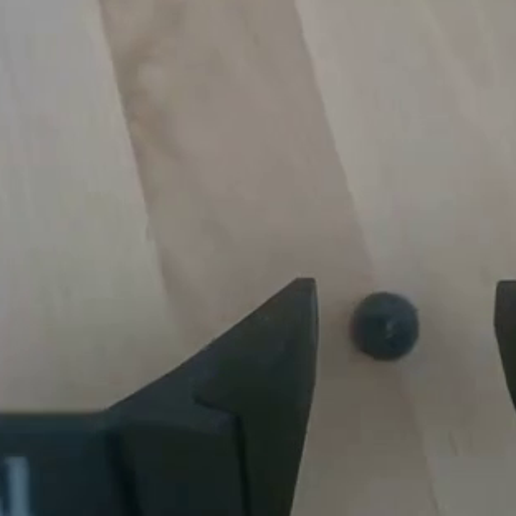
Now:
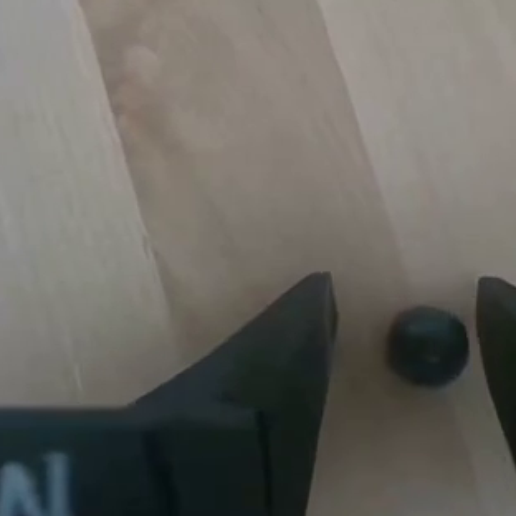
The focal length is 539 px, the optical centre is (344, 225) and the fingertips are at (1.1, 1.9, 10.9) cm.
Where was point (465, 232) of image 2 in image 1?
[421, 235]
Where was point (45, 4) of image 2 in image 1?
[76, 29]
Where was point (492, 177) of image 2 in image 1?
[445, 191]
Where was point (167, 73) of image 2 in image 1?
[175, 89]
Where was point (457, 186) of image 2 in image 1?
[416, 197]
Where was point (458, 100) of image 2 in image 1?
[420, 127]
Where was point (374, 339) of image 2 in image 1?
[341, 321]
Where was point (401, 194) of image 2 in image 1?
[370, 202]
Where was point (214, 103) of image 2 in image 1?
[212, 117]
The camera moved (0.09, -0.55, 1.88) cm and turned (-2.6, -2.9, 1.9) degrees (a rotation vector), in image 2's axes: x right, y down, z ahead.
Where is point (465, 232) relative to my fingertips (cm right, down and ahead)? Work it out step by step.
Match in image 1: (421, 235)
Lens distortion: small
With the camera's turn undone = (421, 235) rotated by (2.6, 2.9, -1.9) degrees = (449, 207)
Shift in y = 207 - 232 = -25 px
Pixels from centre = 207 - 225 = -18 px
Depth = (focal length * move down - pixels from centre * move ahead) / shift = (539 * (-0.55) - (-18) * 1.88) / (-25) = (-296.45 - (-33.84)) / (-25) = -262.61 / (-25) = 10.5 cm
Right of the camera = (x - centre x) * depth / focal length = (465 - 344) * 10.5 / 539 = 2.4 cm
Down from the camera = (y - centre y) * depth / focal length = (232 - 225) * 10.5 / 539 = 0.1 cm
Offset = (right, down, depth) - fingertips = (2.4, 0.1, 10.5) - (1.1, 1.9, 10.9) = (1.3, -1.8, -0.4) cm
Between the fingers? maybe
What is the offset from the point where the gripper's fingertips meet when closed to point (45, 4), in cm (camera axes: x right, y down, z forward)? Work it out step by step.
Match in image 1: (76, 29)
Lens distortion: small
With the camera's turn undone = (76, 29) rotated by (2.6, 2.9, -1.9) degrees = (98, 14)
Shift in x = 98 - 45 = 53 px
Pixels from centre = 98 - 344 = -246 px
Depth = (focal length * move right - pixels from centre * move ahead) / shift = (539 * 0.09 - (-246) * 1.88) / 53 = (48.51 - (-462.48)) / 53 = 510.99 / 53 = 9.6 cm
Right of the camera = (x - centre x) * depth / focal length = (45 - 344) * 9.6 / 539 = -5.3 cm
Down from the camera = (y - centre y) * depth / focal length = (4 - 225) * 9.6 / 539 = -3.9 cm
Offset = (right, down, depth) - fingertips = (-5.3, -3.9, 9.6) - (1.1, 1.9, 10.9) = (-6.4, -5.8, -1.3) cm
Between the fingers? no
